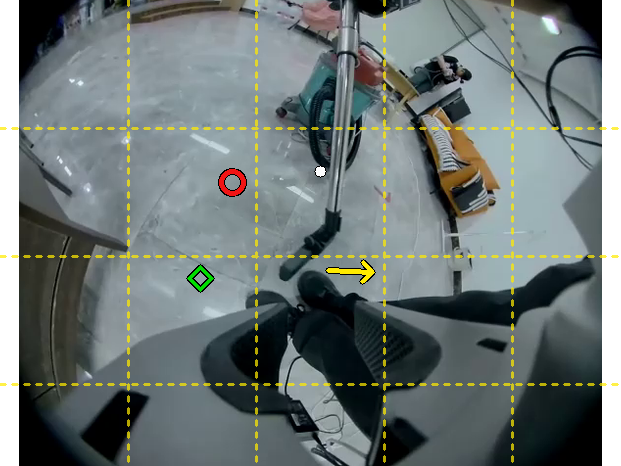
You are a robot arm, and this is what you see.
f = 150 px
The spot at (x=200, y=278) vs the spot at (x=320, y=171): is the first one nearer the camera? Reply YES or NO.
YES
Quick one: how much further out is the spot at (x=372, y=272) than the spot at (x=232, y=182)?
~17.1 centimetres
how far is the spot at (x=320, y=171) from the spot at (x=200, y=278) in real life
~59.5 centimetres
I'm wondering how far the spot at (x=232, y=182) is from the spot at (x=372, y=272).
~66.1 centimetres
